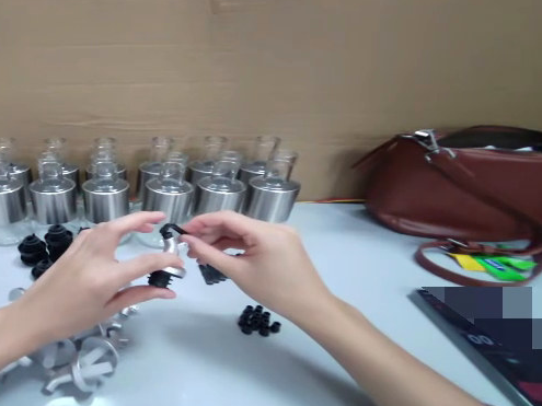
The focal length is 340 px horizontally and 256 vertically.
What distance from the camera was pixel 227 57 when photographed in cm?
43.7

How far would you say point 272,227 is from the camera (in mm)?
271

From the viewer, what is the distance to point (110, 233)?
0.22 metres

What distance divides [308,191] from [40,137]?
1.382 feet

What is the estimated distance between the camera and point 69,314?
0.20 meters

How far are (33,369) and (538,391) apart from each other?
370 millimetres

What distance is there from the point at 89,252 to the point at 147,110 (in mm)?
312

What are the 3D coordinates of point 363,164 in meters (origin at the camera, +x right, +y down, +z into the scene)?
(0.106, -0.067, 0.565)

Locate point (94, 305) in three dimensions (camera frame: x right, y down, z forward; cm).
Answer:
(-10.7, 9.2, 20.8)

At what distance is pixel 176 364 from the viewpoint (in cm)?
28.6

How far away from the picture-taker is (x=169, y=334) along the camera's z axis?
12.06 inches

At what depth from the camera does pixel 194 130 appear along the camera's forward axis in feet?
1.60

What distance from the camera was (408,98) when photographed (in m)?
0.54

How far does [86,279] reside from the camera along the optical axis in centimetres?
20.5

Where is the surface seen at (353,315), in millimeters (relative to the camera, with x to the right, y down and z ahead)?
(47, 99, 286)
